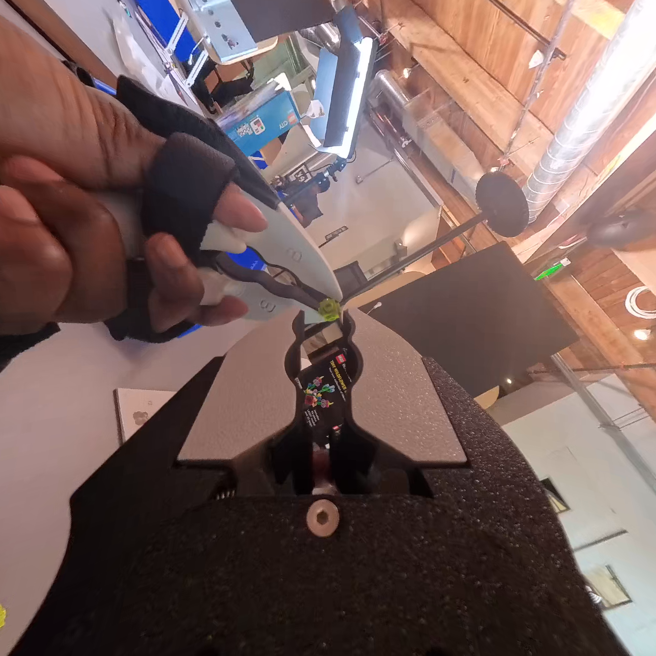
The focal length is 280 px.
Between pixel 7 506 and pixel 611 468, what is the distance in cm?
554.2

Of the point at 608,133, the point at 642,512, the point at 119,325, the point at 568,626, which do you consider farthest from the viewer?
the point at 642,512

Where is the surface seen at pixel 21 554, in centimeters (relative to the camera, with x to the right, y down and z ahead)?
(-14.9, 11.0, 13.4)

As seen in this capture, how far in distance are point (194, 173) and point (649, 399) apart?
4998 millimetres

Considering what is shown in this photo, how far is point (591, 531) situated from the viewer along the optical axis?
3.59m

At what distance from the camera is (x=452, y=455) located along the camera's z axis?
2.56 inches

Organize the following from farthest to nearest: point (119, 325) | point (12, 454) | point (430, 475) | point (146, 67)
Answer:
1. point (146, 67)
2. point (12, 454)
3. point (119, 325)
4. point (430, 475)

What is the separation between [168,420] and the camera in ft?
0.24

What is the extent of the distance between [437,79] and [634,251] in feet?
9.47

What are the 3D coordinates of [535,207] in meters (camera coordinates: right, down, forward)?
(1.880, -1.092, 2.489)

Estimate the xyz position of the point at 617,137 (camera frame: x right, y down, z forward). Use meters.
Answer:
(2.411, -1.585, 2.294)

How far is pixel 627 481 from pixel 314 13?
18.513ft

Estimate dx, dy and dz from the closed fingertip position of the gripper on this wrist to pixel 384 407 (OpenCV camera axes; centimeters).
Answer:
(1.8, 3.0, -6.8)

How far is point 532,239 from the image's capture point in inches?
101.84

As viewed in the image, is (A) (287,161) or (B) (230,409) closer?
(B) (230,409)

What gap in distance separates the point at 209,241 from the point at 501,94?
430.9 cm

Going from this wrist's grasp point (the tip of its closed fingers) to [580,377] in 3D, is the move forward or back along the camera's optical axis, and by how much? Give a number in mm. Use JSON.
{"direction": "forward", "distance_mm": 3876}

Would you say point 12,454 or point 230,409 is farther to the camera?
point 12,454

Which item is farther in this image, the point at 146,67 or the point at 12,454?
the point at 146,67

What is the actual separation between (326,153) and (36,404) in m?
0.94

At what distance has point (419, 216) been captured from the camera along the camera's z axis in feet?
16.31

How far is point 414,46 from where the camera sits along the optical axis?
3446 mm

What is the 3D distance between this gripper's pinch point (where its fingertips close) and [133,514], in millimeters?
108

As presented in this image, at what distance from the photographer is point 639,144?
1257 mm

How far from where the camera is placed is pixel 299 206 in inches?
116.96

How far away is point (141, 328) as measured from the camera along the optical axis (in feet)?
0.36

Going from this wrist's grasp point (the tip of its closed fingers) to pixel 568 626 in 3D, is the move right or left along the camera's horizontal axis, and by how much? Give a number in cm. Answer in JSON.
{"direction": "right", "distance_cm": 3.6}
